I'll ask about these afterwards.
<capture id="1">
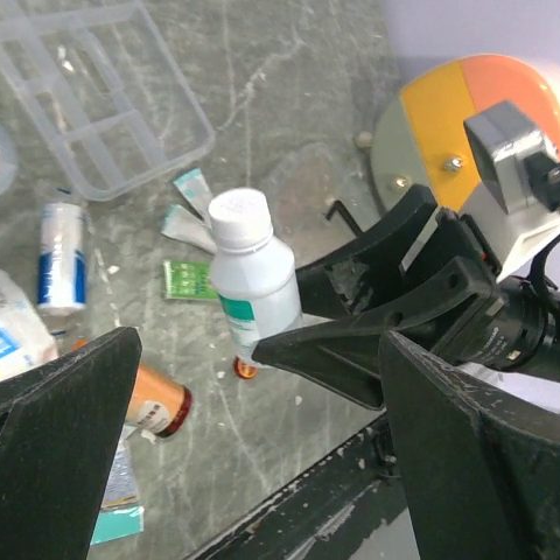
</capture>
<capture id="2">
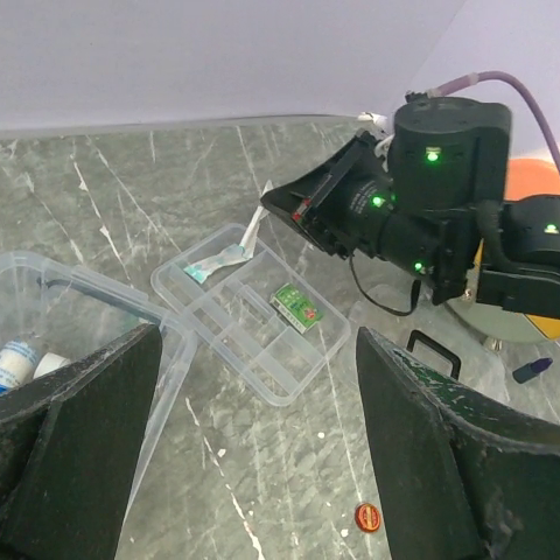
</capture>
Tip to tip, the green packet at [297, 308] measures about 6.3 cm.
